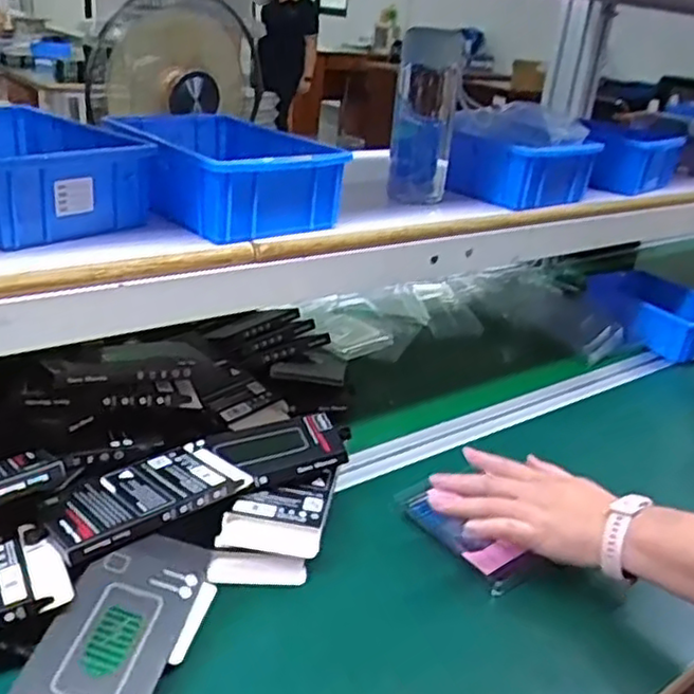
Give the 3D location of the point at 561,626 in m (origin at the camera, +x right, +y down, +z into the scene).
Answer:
(0.164, 0.214, 0.562)

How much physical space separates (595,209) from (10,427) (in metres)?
0.626

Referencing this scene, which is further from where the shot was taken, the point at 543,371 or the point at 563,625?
the point at 543,371

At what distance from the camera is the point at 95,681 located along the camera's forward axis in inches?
17.38

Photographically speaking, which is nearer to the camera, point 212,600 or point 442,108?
point 212,600

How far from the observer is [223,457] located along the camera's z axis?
0.621m

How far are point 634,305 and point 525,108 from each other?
390mm

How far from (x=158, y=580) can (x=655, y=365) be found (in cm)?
77.0

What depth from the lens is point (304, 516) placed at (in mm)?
579

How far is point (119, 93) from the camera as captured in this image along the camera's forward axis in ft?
4.915

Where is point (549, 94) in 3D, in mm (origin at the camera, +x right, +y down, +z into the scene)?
(364, -454, 1321)

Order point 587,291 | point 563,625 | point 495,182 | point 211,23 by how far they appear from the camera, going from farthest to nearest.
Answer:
point 211,23 → point 587,291 → point 495,182 → point 563,625

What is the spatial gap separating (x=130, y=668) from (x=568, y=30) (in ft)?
4.045

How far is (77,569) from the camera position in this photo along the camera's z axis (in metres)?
0.486

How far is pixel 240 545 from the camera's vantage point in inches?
22.41

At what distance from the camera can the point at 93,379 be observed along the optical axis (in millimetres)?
621

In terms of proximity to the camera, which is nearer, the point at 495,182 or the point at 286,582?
the point at 286,582

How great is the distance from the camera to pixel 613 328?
1009mm

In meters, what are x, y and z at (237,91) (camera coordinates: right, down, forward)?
(-0.248, -0.578, 1.662)

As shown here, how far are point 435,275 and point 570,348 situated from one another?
0.232m

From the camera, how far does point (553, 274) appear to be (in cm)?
130.9

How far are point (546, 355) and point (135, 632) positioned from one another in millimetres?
712

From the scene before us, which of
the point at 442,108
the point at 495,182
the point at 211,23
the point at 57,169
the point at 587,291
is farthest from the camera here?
the point at 211,23
